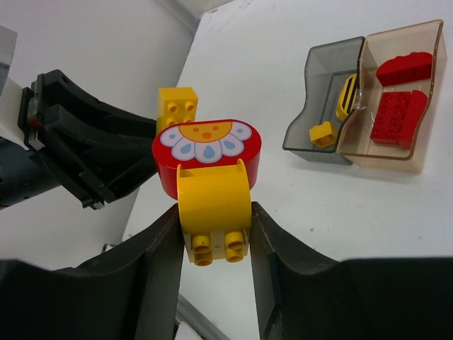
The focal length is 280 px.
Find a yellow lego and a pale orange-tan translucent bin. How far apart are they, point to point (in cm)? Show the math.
Yellow lego: at (323, 134), depth ≈ 38.5 cm
Pale orange-tan translucent bin: at (383, 46), depth ≈ 34.8 cm
Gap in the image plane ≈ 12.4 cm
Depth gap = 38.5 − 34.8 = 3.7 cm
Total distance = √(gap in the image plane² + depth gap²) = √(12.4² + 3.7²) = 12.9 cm
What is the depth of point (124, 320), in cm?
6.2
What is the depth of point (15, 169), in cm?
21.5
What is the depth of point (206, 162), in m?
0.146
